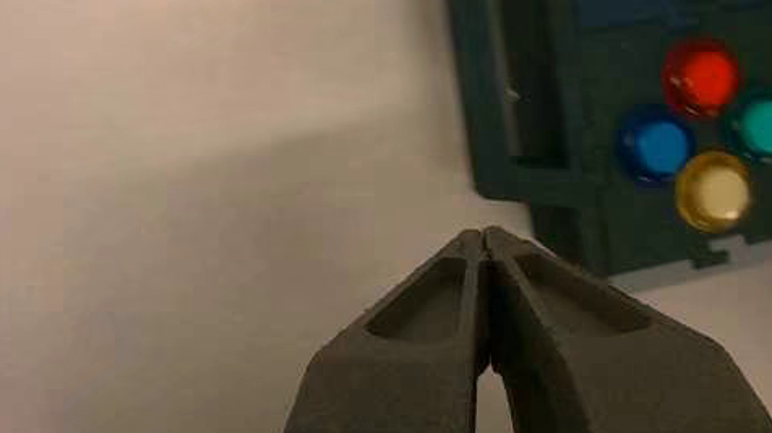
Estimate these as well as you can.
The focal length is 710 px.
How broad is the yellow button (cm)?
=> 3.0
